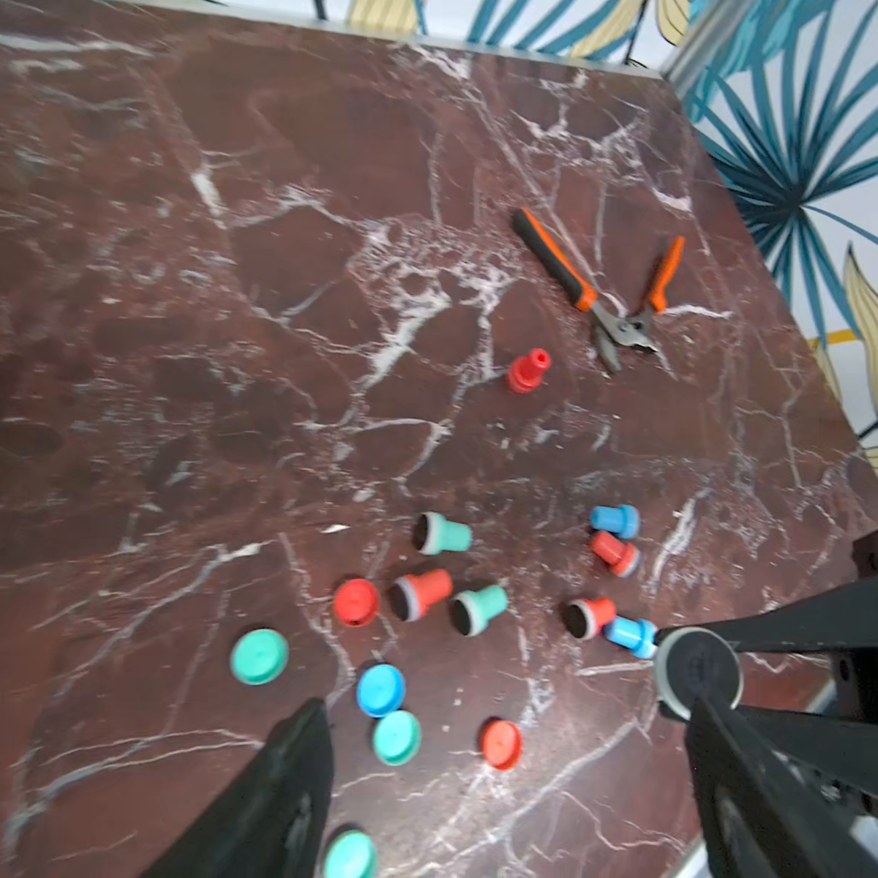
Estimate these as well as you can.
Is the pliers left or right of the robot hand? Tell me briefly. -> Right for the pliers.
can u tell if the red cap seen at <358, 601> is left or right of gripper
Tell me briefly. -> Hmm, left.
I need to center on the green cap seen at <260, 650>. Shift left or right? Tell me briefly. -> Looks like left.
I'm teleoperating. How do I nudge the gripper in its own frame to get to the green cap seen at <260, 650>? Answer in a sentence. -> Move 5.6 inches to the left, 5.5 inches down and 5.3 inches forward.
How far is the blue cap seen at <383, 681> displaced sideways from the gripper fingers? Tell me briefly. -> Estimate: 3.1 inches to the left.
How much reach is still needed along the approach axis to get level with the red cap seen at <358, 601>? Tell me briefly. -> Something like 6.7 inches.
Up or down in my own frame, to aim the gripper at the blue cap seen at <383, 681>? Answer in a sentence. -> In the gripper's own frame, pointing straight at the blue cap seen at <383, 681> requires the gripper to move down.
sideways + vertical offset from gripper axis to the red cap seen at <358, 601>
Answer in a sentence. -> The sideways and vertical offset from the gripper's axis to the red cap seen at <358, 601> is 3.8 inches to the left and 5.4 inches down.
